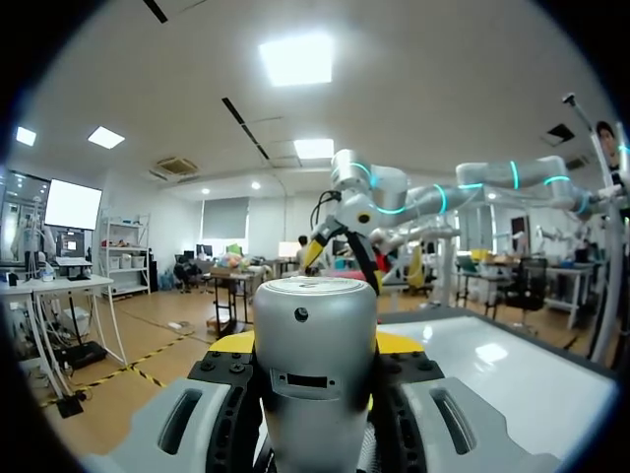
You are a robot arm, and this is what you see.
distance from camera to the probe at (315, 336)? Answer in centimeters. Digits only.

6.7

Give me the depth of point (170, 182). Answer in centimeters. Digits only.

388.5

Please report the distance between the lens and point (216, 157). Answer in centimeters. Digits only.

313.1

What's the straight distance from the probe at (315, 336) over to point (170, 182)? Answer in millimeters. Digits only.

5422

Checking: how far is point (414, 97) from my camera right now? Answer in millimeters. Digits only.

1713

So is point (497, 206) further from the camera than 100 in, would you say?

yes

